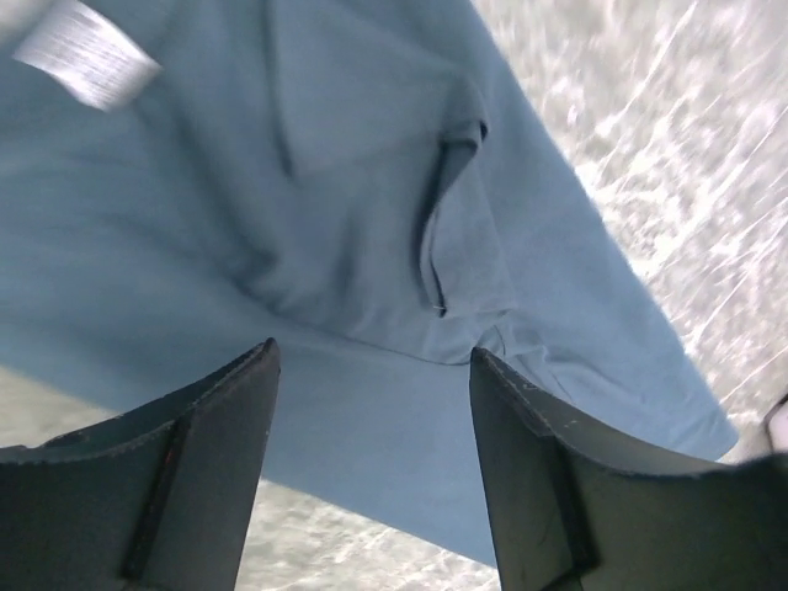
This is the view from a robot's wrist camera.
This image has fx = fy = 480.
Give me the signed offset of the small white printed care label from the camera along each of the axes x forward, y left, z up, in centimeters. (16.0, 10.6, 8.5)
